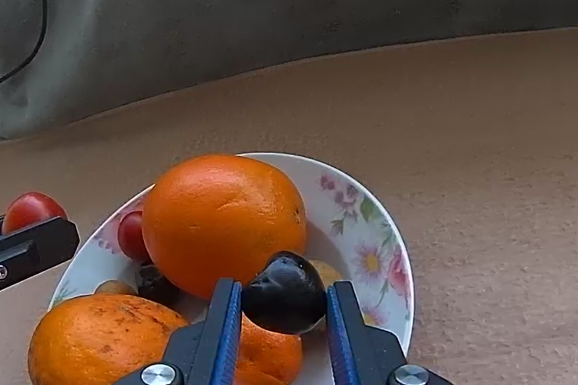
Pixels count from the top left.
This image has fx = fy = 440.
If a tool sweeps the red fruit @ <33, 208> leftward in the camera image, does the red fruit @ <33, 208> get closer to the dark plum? No.
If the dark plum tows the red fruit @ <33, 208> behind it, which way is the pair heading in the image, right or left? Right.
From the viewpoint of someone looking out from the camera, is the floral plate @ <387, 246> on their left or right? Right.
